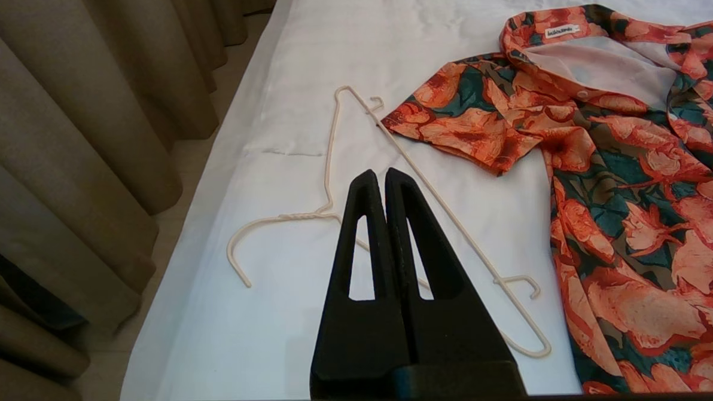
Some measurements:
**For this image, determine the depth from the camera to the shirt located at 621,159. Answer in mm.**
435 millimeters.

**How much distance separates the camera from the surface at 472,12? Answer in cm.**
73.5 centimeters.

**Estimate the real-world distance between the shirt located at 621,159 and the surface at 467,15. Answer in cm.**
42.5 centimeters.

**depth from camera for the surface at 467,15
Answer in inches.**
28.5 inches.

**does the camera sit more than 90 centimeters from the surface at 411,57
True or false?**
False.

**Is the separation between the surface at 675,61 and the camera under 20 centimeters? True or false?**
False.

